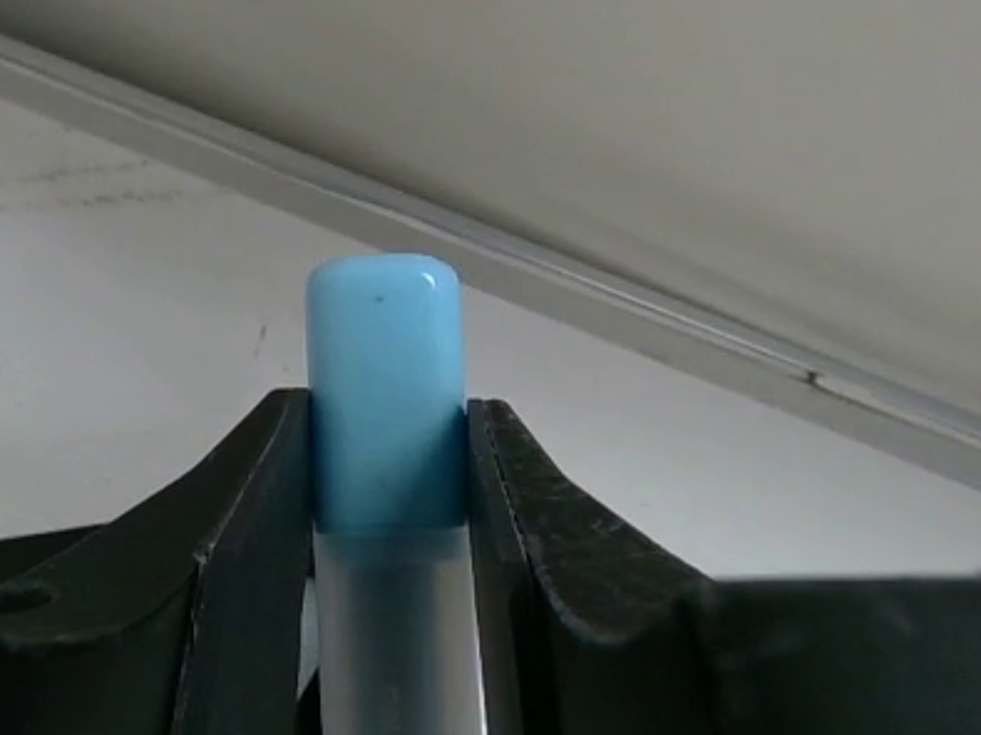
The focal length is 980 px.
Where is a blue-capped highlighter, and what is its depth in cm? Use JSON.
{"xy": [398, 624], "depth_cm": 13.8}
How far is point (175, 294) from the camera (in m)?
0.418
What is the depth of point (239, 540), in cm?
9.0
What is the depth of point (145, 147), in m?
0.457
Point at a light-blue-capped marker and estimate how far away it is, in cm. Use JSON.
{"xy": [386, 368], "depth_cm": 14.1}
